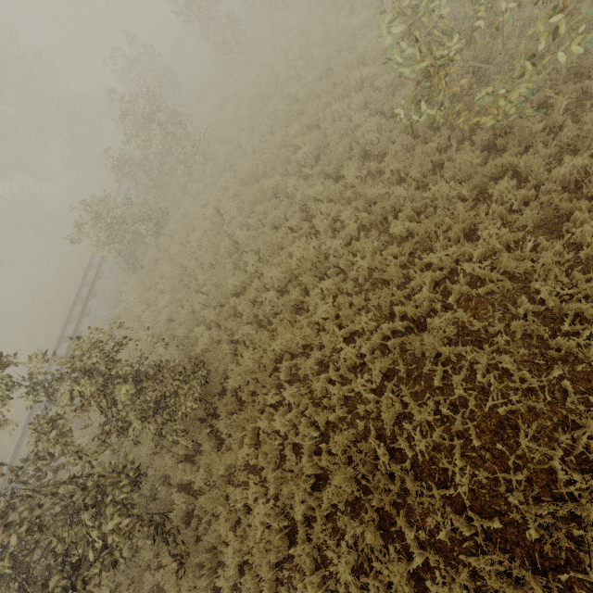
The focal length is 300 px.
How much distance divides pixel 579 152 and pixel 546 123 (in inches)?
45.6

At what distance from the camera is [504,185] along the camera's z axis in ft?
17.7

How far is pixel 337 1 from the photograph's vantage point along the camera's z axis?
12000 mm

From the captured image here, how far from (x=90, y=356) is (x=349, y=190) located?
6.84m

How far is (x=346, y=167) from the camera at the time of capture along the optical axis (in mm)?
8195

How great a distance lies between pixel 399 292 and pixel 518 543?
4.09 m

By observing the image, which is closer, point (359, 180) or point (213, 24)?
point (359, 180)

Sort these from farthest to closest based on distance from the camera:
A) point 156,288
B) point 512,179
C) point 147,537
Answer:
point 156,288, point 147,537, point 512,179

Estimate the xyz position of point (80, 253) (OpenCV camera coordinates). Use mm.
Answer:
(-14183, -2825, 19438)

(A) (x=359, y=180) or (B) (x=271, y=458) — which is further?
(A) (x=359, y=180)

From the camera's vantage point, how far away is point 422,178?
692 cm

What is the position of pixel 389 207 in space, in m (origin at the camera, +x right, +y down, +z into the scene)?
(2.07, -1.99, 6.60)

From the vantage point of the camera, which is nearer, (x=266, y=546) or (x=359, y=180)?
(x=266, y=546)

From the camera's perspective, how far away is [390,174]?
7297mm

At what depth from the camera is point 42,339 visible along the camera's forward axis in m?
16.9

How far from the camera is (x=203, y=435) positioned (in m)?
7.50

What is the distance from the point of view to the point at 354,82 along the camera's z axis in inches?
380

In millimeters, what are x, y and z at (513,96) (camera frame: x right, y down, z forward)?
(2991, -2749, 4082)

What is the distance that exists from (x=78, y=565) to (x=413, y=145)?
430 inches

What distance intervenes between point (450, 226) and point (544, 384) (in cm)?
325

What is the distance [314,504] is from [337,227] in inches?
246

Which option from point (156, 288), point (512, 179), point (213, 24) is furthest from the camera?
point (213, 24)
